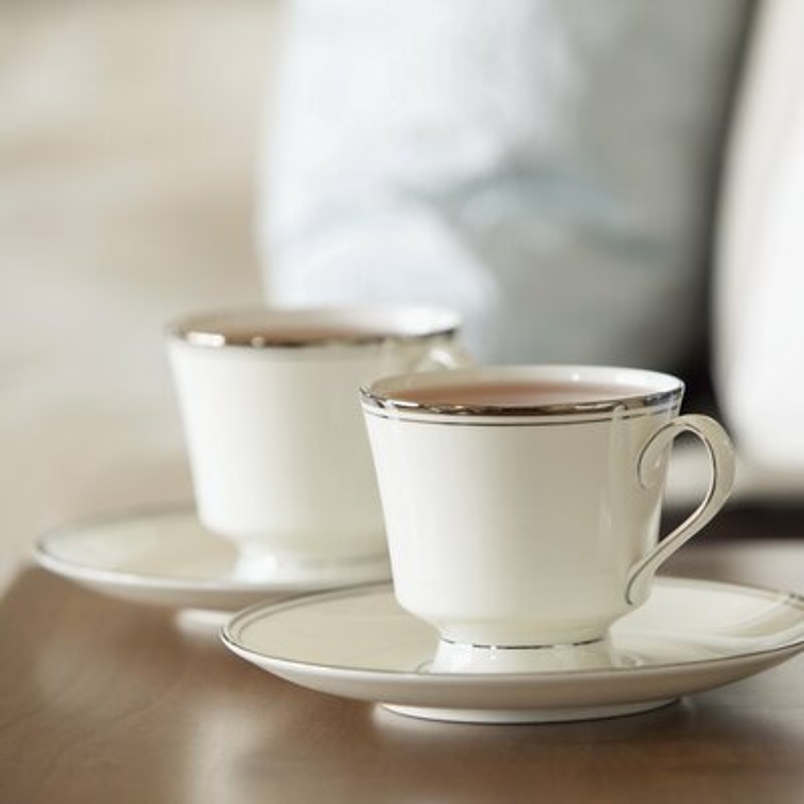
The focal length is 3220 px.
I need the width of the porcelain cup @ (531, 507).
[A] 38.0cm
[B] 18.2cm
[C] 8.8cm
[C] 8.8cm

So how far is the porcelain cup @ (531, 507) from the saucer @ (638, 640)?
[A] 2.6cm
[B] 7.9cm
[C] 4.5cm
[B] 7.9cm

